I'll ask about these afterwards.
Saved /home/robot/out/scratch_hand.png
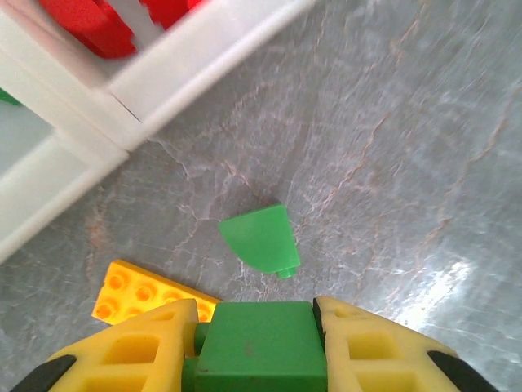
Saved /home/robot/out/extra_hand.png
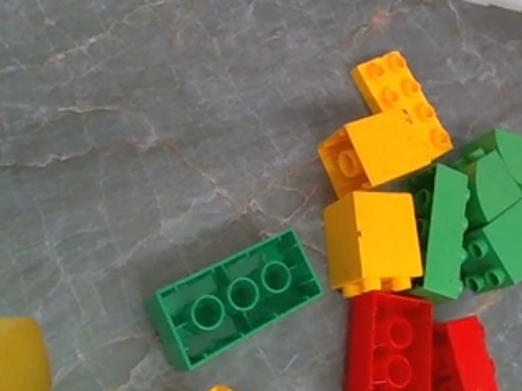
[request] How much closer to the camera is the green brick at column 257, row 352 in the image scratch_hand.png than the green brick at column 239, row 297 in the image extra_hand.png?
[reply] 20.2 cm
